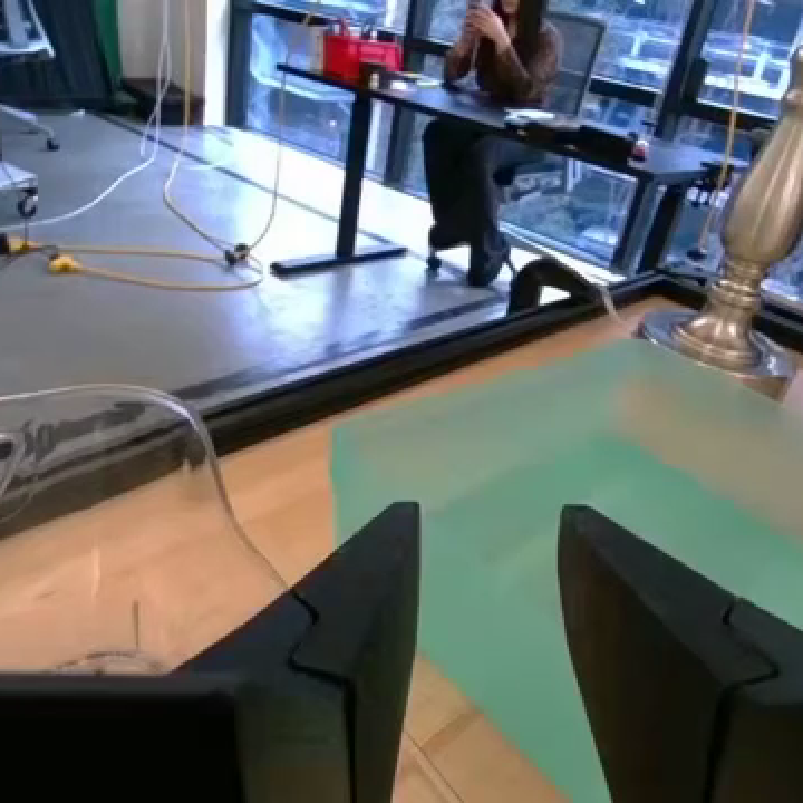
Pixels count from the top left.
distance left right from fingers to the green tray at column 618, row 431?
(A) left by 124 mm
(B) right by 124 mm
B
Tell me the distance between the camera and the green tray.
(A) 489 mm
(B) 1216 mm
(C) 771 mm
A
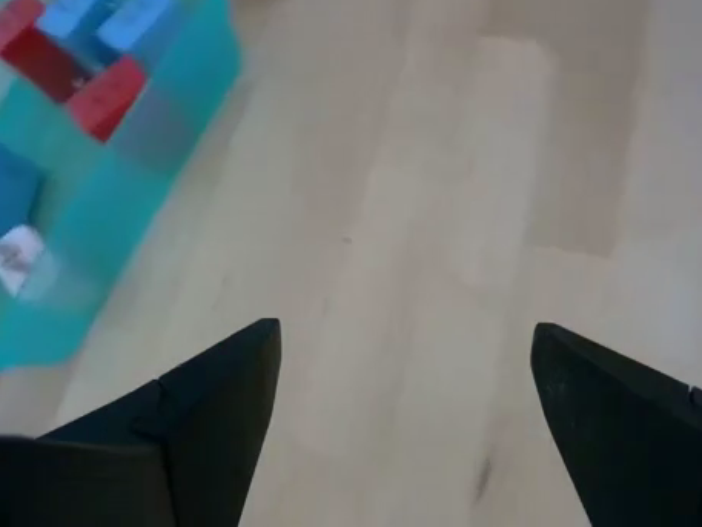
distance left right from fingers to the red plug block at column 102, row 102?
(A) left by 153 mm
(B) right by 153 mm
A
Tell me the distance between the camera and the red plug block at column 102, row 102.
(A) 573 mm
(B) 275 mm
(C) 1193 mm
B
